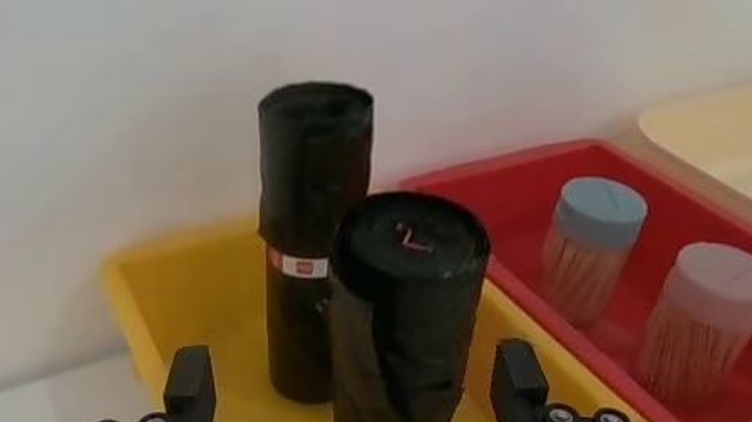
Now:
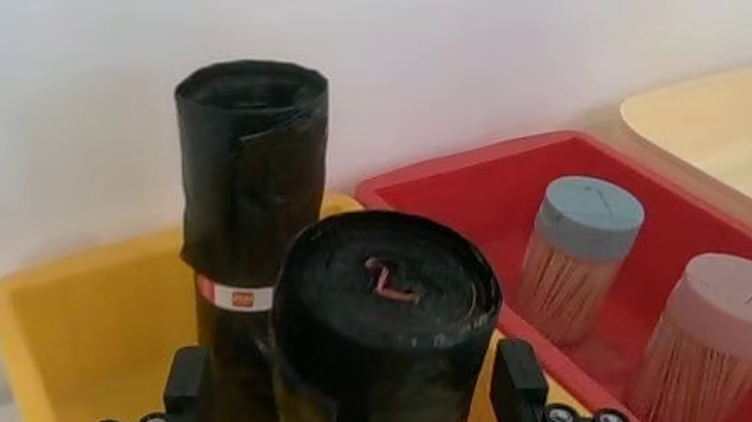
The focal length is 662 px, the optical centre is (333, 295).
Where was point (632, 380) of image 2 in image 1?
[636, 354]
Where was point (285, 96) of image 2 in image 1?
[340, 108]
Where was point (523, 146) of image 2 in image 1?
[547, 152]
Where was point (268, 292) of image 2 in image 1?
[324, 262]
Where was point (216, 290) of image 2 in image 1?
[284, 260]
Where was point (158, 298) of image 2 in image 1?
[232, 275]
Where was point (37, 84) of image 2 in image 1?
[148, 101]
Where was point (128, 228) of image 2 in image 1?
[210, 216]
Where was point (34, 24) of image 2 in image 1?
[149, 55]
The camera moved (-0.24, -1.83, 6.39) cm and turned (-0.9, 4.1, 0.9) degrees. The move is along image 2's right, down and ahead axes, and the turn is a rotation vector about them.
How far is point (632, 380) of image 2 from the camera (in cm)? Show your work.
Match in image 1: (636, 354)
Lens distortion: small
Without the rotation = (636, 354) rotated by (0.9, -4.1, -0.9) degrees = (581, 338)
Disparity in x = 581 - 632 = -51 px
Pixels from centre = 581 - 333 = 248 px
Depth = (focal length · move right - pixels from centre · move ahead) / disparity = (662 · (-0.24) - 248 · 6.39) / (-51) = (-158.88 - 1584.72) / (-51) = -1743.6 / (-51) = 34.2 cm
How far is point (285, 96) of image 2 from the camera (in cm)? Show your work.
Match in image 1: (340, 108)
Lens distortion: small
Without the rotation = (340, 108) rotated by (0.9, -4.1, -0.9) degrees = (289, 97)
Disparity in x = 289 - 285 = 4 px, too small to triangulate
Estimated depth ≈ 21.8 cm
